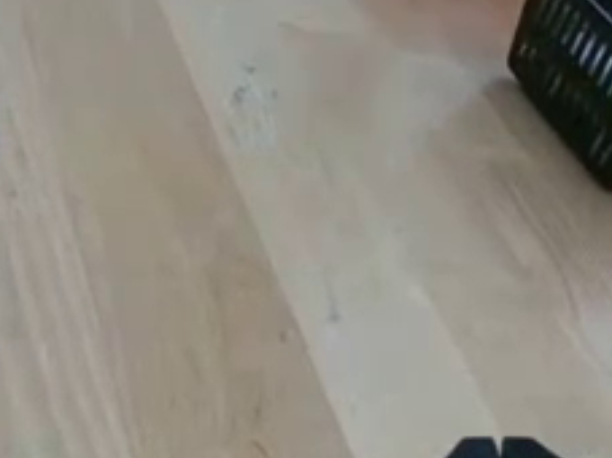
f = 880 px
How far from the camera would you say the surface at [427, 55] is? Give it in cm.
37.5 cm
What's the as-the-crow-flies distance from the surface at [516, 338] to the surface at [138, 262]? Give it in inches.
4.3 in
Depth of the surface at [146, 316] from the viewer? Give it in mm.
194 mm
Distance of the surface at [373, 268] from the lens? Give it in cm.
24.3 cm
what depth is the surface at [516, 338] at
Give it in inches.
9.7 in
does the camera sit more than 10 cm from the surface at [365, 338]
Yes
